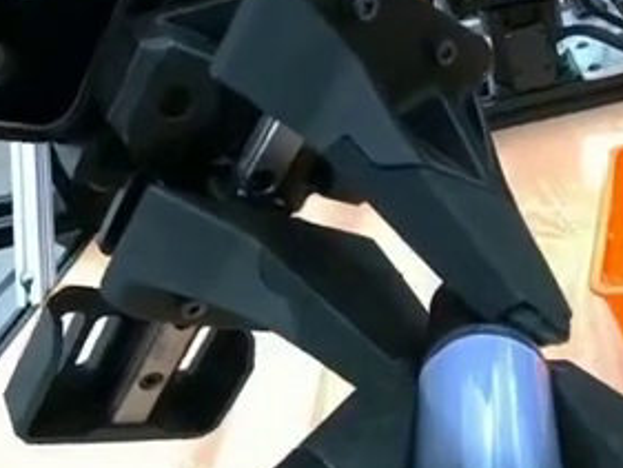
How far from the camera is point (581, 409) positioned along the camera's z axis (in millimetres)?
82

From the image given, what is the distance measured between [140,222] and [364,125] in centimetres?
4.9

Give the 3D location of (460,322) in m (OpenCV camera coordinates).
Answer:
(0.023, 0.014, 0.109)

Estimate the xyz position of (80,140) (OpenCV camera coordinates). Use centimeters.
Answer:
(-4.7, -1.9, 15.7)

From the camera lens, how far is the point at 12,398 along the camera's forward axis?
0.18m

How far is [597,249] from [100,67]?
0.18 m

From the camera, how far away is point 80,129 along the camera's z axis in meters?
0.16

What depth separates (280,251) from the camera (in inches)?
5.40

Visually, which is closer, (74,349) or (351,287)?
(351,287)

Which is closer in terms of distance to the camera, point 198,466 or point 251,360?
point 251,360

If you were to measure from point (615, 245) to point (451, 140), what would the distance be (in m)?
0.16

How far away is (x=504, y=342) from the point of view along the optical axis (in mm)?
94

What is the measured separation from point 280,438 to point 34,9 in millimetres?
221

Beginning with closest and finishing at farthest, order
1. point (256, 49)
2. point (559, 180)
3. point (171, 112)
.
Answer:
point (256, 49) < point (171, 112) < point (559, 180)

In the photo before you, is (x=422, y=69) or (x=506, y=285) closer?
(x=506, y=285)

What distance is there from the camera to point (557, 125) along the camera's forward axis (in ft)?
1.63

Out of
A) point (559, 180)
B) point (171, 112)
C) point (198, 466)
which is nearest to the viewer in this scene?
point (171, 112)

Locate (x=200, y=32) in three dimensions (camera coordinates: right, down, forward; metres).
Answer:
(-0.022, -0.041, 0.153)

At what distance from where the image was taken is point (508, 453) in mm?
76

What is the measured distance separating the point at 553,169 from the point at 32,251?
351mm

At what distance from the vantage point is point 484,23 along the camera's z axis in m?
0.50

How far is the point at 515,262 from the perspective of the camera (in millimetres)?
112

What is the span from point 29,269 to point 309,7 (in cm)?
43.6
